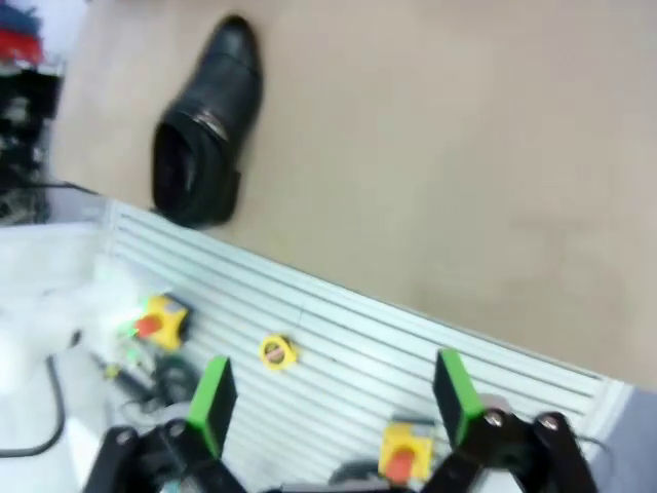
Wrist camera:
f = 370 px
The point at x=99, y=126 lies at roughly 54.0 centimeters from the camera.
The depth of the point at x=110, y=255 is 76.0 centimeters.
Measured point to point, the point at x=110, y=255 and the point at x=146, y=326 are 26.8 centimeters apart.
From the lens, the point at x=603, y=175 is about 29.3 centimeters away.
The range from the camera to the point at x=591, y=224 is 30.2 centimeters.
Out of the point at x=146, y=326 and the point at x=325, y=91, the one further from the camera is the point at x=146, y=326.
